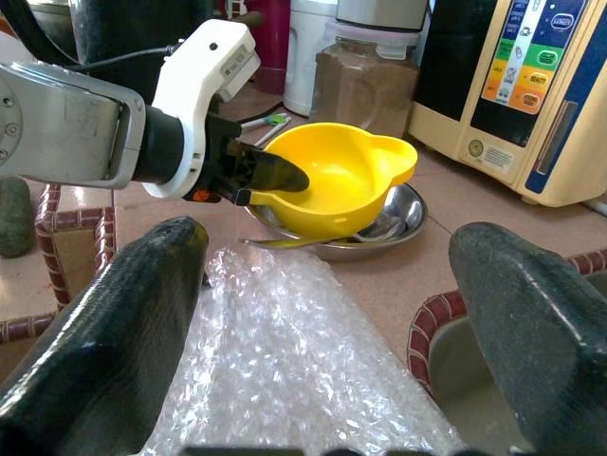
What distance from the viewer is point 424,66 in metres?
0.480

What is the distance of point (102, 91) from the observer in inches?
7.48

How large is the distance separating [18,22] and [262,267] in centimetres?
34.8

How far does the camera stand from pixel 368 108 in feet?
1.564

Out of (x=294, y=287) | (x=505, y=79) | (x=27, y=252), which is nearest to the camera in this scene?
(x=294, y=287)

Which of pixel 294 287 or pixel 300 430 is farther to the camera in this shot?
pixel 294 287

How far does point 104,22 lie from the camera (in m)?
0.385

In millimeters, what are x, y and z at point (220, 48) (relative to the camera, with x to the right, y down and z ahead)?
(-51, -106, 231)

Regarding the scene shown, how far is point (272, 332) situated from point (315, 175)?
0.179 m

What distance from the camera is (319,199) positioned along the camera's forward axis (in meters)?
0.320

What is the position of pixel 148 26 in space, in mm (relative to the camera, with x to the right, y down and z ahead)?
(-161, -203, 387)

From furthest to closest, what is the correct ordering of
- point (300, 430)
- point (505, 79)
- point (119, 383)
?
point (505, 79) → point (300, 430) → point (119, 383)

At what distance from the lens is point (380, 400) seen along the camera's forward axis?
16.1 centimetres

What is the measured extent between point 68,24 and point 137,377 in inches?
19.71

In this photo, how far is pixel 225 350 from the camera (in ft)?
0.607

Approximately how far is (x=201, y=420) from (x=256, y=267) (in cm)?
9.7

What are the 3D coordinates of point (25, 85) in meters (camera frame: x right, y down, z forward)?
(-0.120, -0.059, 0.162)

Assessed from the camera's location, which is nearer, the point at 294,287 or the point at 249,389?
the point at 249,389

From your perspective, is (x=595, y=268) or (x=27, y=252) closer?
(x=595, y=268)

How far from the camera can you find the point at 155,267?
7.0 cm

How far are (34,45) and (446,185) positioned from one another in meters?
0.457

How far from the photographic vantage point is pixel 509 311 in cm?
7.5

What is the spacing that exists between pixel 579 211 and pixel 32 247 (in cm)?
62.1
